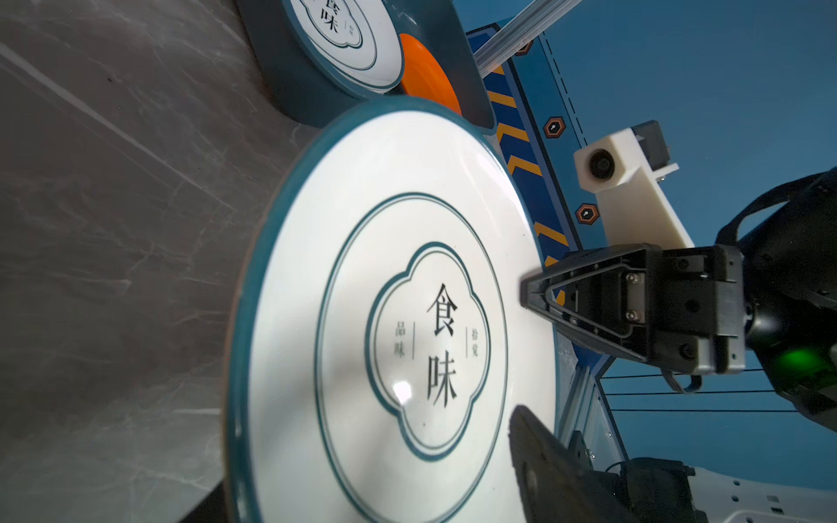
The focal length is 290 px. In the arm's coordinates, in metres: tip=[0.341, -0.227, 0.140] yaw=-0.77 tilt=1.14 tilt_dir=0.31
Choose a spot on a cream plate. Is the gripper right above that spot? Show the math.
Cream plate: pixel (390, 353)
Spot straight below the gripper: (396, 425)
Offset right in the picture: about -0.007 m
Offset up in the picture: about 0.020 m
Picture right, in the arm's axes = (cos(yaw), sin(yaw)) = (cos(-0.77), sin(-0.77)) = (0.718, -0.696)
Picture up, in the arm's axes = (-sin(yaw), cos(yaw)) = (0.696, 0.718)
Move = offset right * picture right + offset up * picture up = -0.007 * (0.718, -0.696) + 0.020 * (0.696, 0.718) = (0.009, 0.019) m
Target = tip + move = (0.341, -0.227) + (0.009, 0.019) = (0.350, -0.208) m
Distance to move = sqrt(0.009^2 + 0.019^2) = 0.021 m
Lined up (within 0.02 m)? 0.021 >= 0.02, so no
